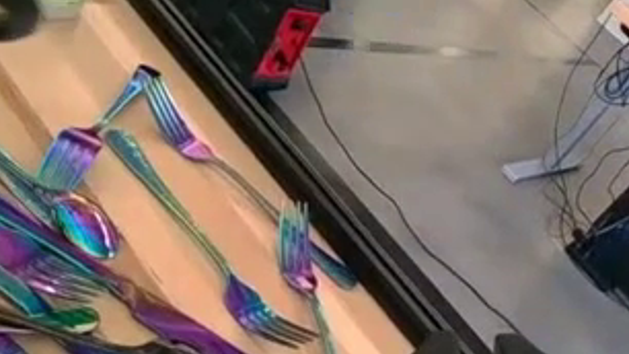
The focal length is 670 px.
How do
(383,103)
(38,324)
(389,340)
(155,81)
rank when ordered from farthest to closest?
(383,103) → (155,81) → (389,340) → (38,324)

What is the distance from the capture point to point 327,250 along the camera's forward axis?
19.16 inches

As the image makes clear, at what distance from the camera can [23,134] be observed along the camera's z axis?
436 mm

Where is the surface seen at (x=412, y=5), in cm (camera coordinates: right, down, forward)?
(51.0, -87.0, 347.5)

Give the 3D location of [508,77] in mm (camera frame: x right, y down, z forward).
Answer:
(996, -511, 3374)

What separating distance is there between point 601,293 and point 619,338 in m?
0.206

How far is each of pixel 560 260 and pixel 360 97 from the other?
2.994 ft

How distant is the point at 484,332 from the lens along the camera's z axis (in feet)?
5.676

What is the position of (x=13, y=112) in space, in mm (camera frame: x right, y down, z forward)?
(-181, -38, 447)

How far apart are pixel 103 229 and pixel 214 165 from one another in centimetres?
11.5

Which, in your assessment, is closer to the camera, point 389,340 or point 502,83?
point 389,340

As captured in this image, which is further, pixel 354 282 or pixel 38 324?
pixel 354 282

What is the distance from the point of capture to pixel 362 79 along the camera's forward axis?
8.335ft

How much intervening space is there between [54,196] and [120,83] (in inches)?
5.60

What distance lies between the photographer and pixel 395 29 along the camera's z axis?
3.095 meters

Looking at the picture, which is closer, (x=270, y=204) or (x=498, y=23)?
(x=270, y=204)

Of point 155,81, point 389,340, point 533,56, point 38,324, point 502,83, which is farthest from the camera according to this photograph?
point 533,56

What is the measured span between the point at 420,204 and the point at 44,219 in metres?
1.754

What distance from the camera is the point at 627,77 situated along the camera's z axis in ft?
8.329

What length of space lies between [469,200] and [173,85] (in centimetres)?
182.2

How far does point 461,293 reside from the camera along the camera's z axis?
1822mm

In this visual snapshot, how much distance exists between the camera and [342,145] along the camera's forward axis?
2.122 meters

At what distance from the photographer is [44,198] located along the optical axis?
399 millimetres
